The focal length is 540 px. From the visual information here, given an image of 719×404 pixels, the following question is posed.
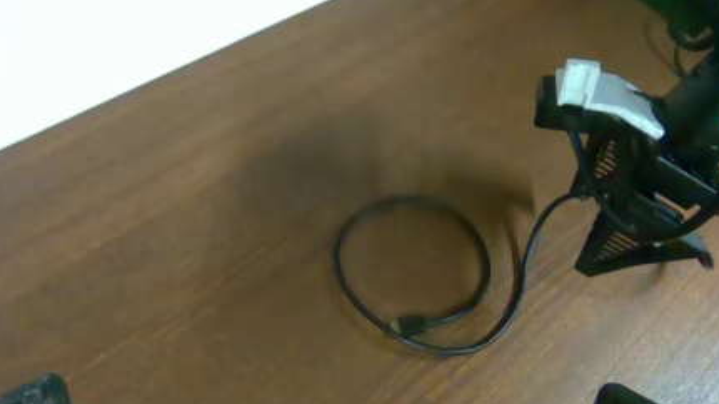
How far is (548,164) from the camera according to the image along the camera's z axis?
54.9 cm

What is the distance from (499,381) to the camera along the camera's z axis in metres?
0.408

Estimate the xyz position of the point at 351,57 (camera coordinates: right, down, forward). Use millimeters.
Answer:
(-10, -161, 612)

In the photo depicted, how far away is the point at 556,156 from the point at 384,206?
194 millimetres

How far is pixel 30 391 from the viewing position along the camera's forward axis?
8.0 centimetres

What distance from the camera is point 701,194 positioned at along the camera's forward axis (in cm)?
34.5

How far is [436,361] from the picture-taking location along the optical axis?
1.353 ft

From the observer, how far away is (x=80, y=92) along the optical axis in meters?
0.506

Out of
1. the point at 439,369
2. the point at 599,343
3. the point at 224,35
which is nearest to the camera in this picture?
the point at 439,369

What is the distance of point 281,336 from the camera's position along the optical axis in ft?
1.343

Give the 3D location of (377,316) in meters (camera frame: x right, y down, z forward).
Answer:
(0.014, 0.091, 0.429)

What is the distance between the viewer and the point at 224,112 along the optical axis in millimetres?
540

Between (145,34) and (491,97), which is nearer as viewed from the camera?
(145,34)

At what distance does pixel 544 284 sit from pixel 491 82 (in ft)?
0.828

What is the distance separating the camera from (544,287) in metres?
0.463

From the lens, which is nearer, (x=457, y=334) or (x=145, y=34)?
(x=457, y=334)

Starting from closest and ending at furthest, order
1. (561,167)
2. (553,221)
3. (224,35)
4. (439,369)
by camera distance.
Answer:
(439,369) < (553,221) < (561,167) < (224,35)

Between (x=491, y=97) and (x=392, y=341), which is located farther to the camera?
(x=491, y=97)

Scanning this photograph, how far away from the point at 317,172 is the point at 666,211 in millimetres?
285

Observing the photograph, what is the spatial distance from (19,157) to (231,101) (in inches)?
7.92

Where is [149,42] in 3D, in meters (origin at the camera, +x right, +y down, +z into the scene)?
(-0.206, -0.156, 0.526)

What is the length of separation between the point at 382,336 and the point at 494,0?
1.613 feet

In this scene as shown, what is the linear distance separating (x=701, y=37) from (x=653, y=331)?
23.5 centimetres
